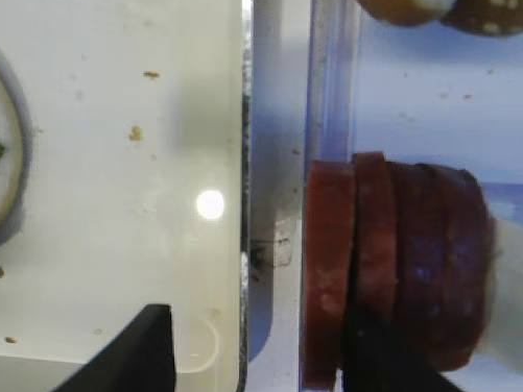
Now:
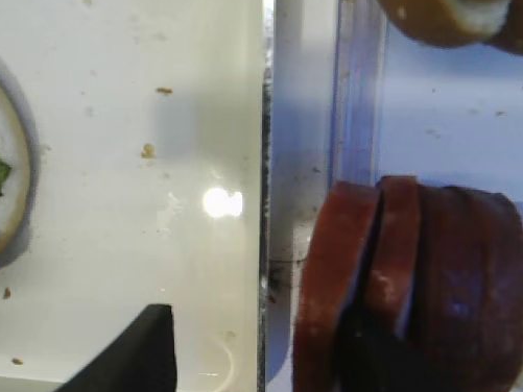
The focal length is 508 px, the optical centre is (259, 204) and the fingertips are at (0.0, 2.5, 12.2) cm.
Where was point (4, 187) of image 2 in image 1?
out of view
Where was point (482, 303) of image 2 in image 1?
[443, 268]
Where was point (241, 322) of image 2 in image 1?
[226, 300]
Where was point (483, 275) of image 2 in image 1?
[444, 241]
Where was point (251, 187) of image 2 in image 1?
[232, 167]
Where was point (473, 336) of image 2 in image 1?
[435, 299]
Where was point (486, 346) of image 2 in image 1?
[447, 309]
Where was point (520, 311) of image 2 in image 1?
[479, 276]
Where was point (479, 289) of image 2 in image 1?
[440, 254]
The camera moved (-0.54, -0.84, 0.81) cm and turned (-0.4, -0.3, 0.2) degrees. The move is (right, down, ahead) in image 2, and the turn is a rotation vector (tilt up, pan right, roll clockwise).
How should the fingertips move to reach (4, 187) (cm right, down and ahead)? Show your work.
Match in image 1: out of view, so can't triangulate
Depth ≈ 17.1 cm
Right of the camera = (x − centre x) × depth / focal length = (4 − 259) × 17.1 / 508 = -8.6 cm
Down from the camera = (y − centre y) × depth / focal length = (187 − 204) × 17.1 / 508 = -0.6 cm
Offset = (right, down, depth) − fingertips = (-8.6, -0.6, 17.1) − (0.0, 2.5, 12.2) = (-8.6, -3.1, 4.9) cm
Would closing now pinch that exact spot? no
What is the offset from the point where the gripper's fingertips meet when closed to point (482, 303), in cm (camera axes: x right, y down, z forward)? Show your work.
Match in image 1: (443, 268)
Lens distortion: small
Without the rotation = (443, 268) rotated by (0.4, 0.3, -0.2) degrees = (446, 264)
Parallax in y = 264 − 303 = -39 px
Pixels from centre = 264 − 204 = 60 px
Depth = (focal length × move down − pixels from centre × move ahead) / parallax = (508 × (-0.84) − 60 × 0.81) / (-39) = (-426.72 − 48.6) / (-39) = -475.32 / (-39) = 12.2 cm
Right of the camera = (x − centre x) × depth / focal length = (482 − 259) × 12.2 / 508 = 5.4 cm
Down from the camera = (y − centre y) × depth / focal length = (303 − 204) × 12.2 / 508 = 2.4 cm
Offset = (right, down, depth) − fingertips = (5.4, 2.4, 12.2) − (0.0, 2.5, 12.2) = (5.4, -0.1, 0.0) cm
Would closing now pinch that exact spot? no
